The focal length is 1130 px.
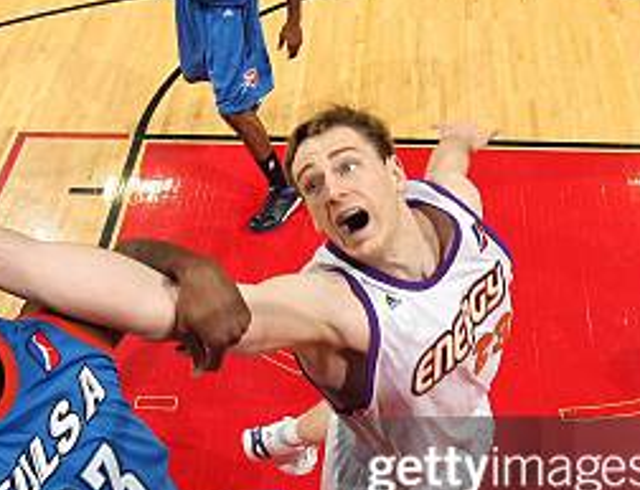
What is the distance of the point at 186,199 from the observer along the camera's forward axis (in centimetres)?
536

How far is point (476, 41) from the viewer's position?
21.8 feet

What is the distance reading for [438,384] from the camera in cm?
293

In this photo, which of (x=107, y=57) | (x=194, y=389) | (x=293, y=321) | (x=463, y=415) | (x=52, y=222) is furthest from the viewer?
(x=107, y=57)

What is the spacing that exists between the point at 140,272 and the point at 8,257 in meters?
0.27

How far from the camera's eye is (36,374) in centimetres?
223

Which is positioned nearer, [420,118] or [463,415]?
[463,415]

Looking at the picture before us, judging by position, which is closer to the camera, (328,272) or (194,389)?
(328,272)

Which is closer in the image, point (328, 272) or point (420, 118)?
point (328, 272)

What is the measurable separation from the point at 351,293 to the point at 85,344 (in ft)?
2.18

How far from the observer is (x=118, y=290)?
7.32 feet

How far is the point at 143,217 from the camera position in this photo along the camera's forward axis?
5206mm

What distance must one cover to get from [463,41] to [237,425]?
3.25 m

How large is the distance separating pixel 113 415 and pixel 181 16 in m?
3.25

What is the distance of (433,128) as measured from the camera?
19.3ft

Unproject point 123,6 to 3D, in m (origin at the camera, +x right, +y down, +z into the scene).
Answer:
(-1.24, -1.50, 7.06)

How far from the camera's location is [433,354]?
9.11 feet

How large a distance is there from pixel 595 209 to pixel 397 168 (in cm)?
262

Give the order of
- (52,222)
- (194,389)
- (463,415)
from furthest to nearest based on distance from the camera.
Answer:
(52,222) > (194,389) > (463,415)

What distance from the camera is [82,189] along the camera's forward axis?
541 centimetres

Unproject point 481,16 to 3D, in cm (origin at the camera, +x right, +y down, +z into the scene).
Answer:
(94, -135, 691)

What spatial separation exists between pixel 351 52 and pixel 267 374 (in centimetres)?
268

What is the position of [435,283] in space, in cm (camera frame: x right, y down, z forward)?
(27, 9, 277)
